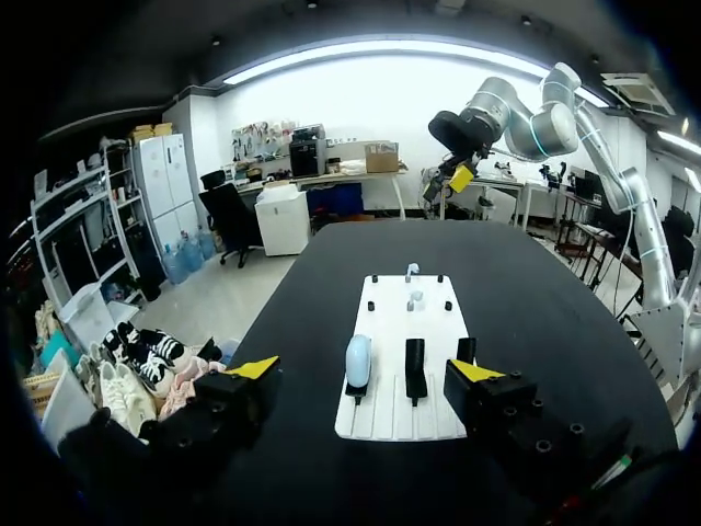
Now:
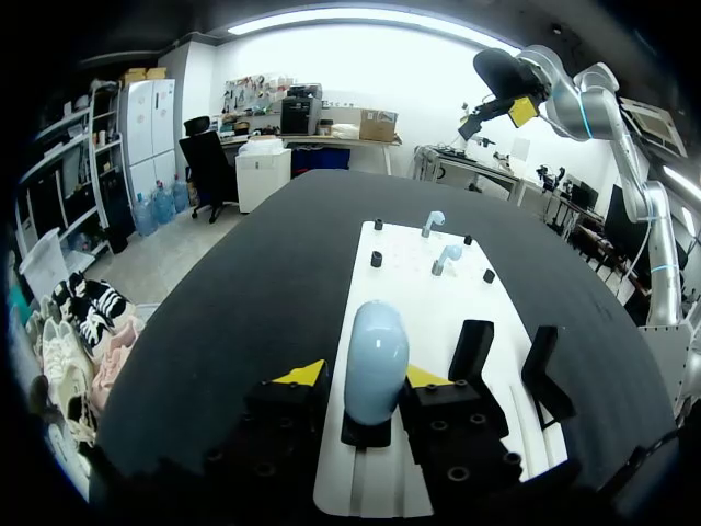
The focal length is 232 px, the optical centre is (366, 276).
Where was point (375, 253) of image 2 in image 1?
[369, 302]
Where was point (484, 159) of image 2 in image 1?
[487, 171]
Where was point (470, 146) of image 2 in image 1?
hidden
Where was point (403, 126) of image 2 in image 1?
[406, 152]
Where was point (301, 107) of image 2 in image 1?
[308, 150]
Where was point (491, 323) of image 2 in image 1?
[421, 340]
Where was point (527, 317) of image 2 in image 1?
[478, 331]
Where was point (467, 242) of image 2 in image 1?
[439, 280]
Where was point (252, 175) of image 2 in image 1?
[273, 220]
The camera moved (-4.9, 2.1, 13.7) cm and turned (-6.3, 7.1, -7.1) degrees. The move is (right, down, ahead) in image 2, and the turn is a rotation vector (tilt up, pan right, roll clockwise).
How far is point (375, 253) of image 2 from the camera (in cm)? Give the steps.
Match in image 1: (369, 302)
Lens distortion: small
With the camera's turn undone = (369, 302) rotated by (6.3, -7.1, 7.1) degrees = (339, 275)
Shift in x = 339 - 375 = -36 px
Pixels from centre = 339 - 366 = -27 px
Depth = (focal length · move right - pixels from centre · move ahead) / shift = (232 · (-4.9) - (-27) · 13.7) / (-36) = (-1136.8 - (-369.9)) / (-36) = -766.9 / (-36) = 21.3 cm
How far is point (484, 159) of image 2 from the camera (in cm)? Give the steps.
Match in image 1: (487, 171)
Lens distortion: too large to triangulate
Estimated depth ≈ 220.8 cm
